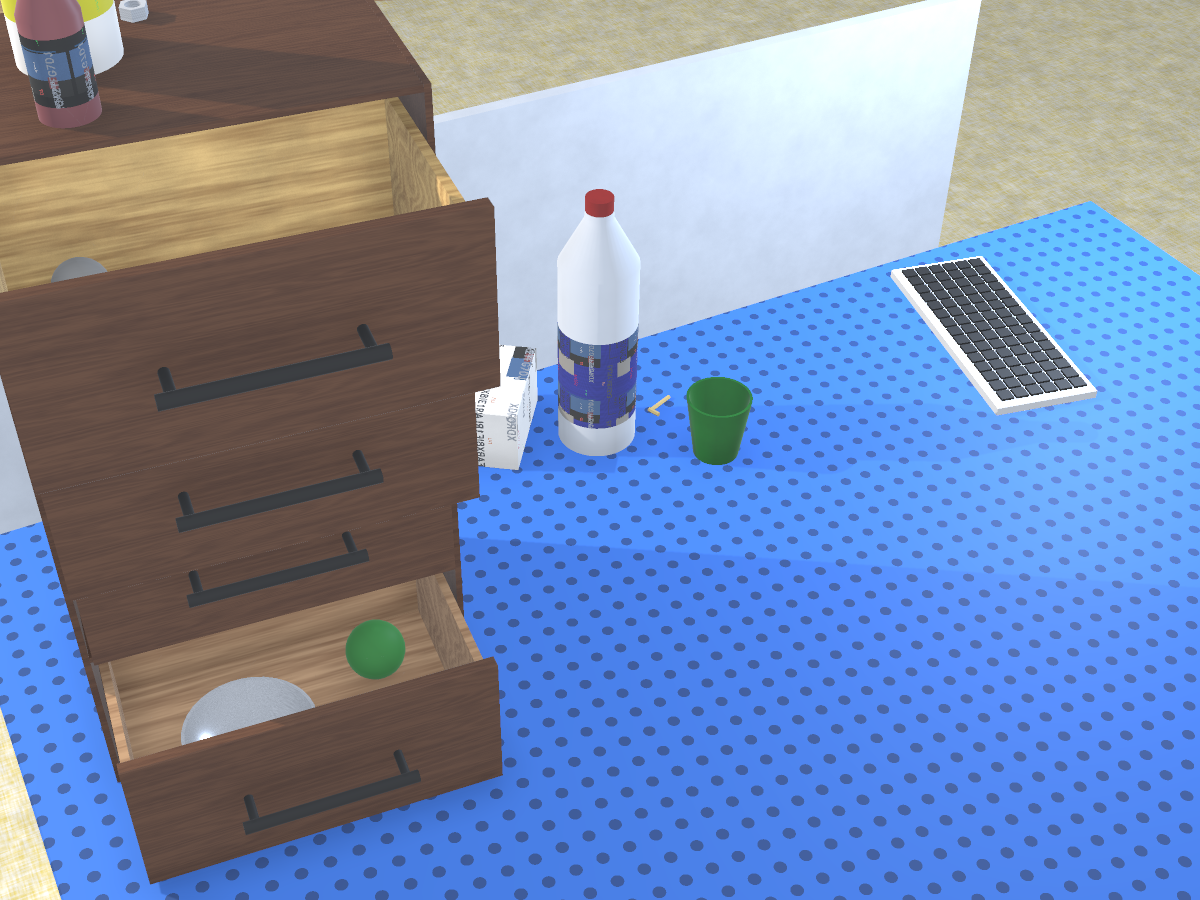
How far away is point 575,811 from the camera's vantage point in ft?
4.659

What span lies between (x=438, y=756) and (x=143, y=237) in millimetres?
511

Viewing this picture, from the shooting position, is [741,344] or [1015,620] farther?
[741,344]

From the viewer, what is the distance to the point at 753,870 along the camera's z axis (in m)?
1.374

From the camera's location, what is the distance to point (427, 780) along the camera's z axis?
1.404m

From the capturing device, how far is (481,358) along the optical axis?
3.590ft

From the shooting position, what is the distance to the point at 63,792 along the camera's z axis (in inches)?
56.28

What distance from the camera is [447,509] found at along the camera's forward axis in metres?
1.373

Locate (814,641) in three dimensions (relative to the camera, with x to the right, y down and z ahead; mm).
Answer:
(213, 190, 1582)

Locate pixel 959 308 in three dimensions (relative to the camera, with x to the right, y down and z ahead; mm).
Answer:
(452, -178, 2000)

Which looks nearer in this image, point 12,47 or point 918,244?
point 12,47

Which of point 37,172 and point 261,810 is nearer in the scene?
point 37,172

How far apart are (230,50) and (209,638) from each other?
0.592m

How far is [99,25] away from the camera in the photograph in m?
1.123

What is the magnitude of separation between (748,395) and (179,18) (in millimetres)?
784

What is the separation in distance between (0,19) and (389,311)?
0.426m

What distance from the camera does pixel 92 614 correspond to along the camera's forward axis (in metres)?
1.294
